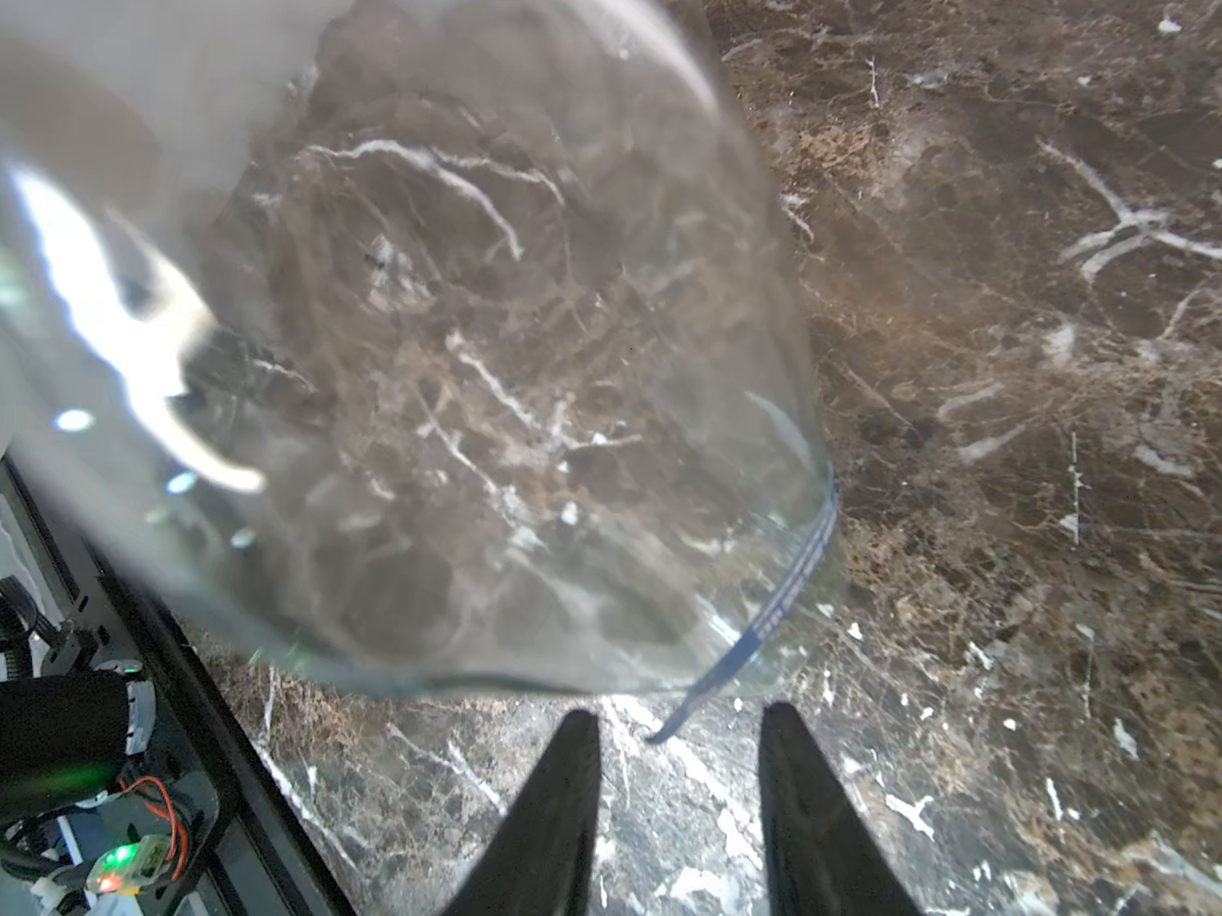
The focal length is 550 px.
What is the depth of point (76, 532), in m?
0.391
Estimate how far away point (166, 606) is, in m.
0.345
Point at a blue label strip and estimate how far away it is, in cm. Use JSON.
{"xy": [825, 524], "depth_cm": 21.0}
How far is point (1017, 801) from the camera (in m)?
0.171
